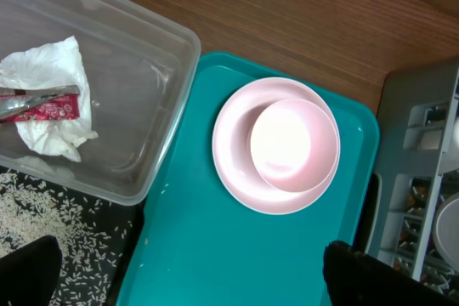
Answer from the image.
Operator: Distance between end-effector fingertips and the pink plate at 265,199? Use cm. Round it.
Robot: The gap from the gripper tips to the pink plate at 265,199 is around 30 centimeters.
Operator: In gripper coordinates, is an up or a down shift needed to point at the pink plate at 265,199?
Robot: In the gripper frame, the vertical direction toward the pink plate at 265,199 is down.
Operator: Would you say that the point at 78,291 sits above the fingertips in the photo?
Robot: No.
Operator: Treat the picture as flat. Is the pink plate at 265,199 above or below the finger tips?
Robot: In the picture, the pink plate at 265,199 is above the finger tips.
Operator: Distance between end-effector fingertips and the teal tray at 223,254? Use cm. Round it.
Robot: The gap from the gripper tips to the teal tray at 223,254 is around 31 centimeters.
